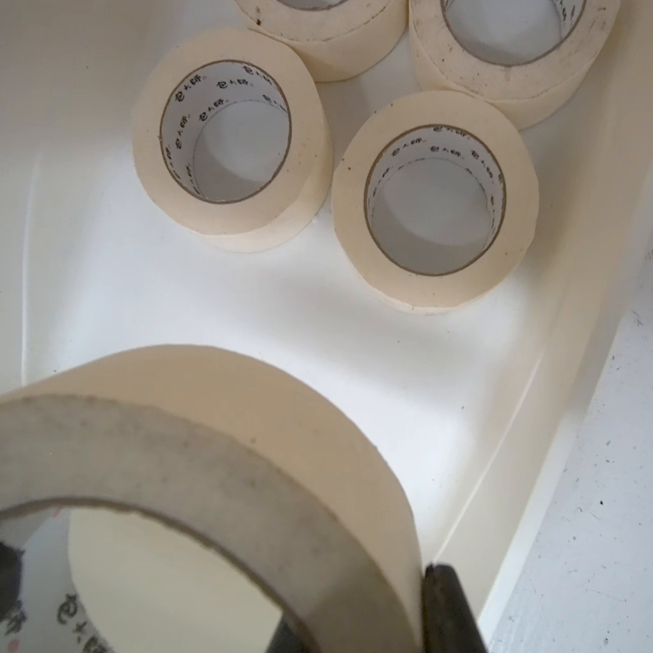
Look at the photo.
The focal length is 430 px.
Cutting the print down the middle and keeping only the right piece, would you still have most of the masking-tape roll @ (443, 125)?
yes
Seen from the camera, does reaching the masking-tape roll from its right put the hand between the art tape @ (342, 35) and the masking-tape roll?
no
